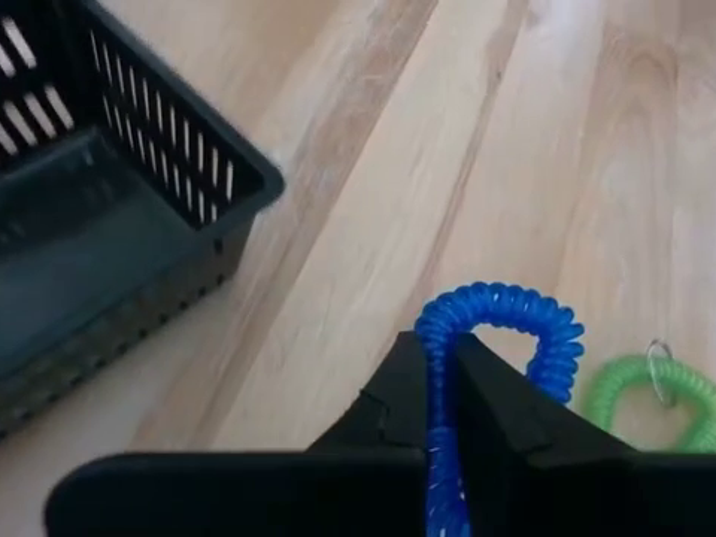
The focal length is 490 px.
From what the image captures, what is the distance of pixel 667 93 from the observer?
0.803ft

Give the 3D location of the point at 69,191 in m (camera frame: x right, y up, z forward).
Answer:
(-0.100, 0.027, 0.174)

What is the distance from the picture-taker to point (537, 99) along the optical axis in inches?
9.04

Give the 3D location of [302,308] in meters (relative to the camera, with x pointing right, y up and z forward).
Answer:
(-0.019, -0.014, 0.166)

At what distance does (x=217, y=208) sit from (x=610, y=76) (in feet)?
0.707

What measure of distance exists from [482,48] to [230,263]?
0.577 feet

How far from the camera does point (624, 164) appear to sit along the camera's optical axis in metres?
0.216

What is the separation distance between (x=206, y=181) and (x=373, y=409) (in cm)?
10.2

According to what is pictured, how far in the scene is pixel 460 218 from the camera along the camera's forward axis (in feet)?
0.627

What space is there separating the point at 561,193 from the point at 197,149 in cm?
14.8

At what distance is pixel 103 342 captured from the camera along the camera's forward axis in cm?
12.9

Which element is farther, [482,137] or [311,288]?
[482,137]

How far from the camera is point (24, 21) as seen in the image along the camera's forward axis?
155 mm

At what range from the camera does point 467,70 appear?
0.232 metres

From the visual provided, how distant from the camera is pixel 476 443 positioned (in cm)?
7.4

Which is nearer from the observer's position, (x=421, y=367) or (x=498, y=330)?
(x=421, y=367)

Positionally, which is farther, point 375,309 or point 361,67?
point 361,67
